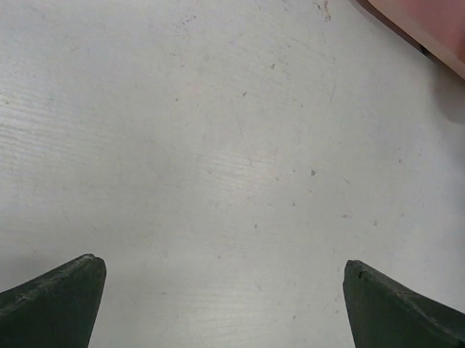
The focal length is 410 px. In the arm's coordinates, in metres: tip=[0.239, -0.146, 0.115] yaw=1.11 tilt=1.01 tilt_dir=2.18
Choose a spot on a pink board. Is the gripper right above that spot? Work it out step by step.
Pink board: at (443, 15)
Where the gripper would land: (115, 241)
Offset right in the picture ≈ 0.287 m
Offset up in the picture ≈ 0.193 m
Picture right, in the arm's axes = (cos(yaw), sin(yaw)) = (cos(1.11), sin(1.11)) = (0.445, 0.896)
Picture up, in the arm's axes = (-sin(yaw), cos(yaw)) = (-0.896, 0.445)
Move = offset right × picture right + offset up × picture up = 0.287 × (0.445, 0.896) + 0.193 × (-0.896, 0.445) = (-0.045, 0.343) m
New position = tip + move = (0.239, -0.146) + (-0.045, 0.343) = (0.194, 0.197) m
Distance to move = √((-0.045)² + 0.343²) = 0.346 m
Lined up (within 0.02 m)? 0.346 ≥ 0.02, so no
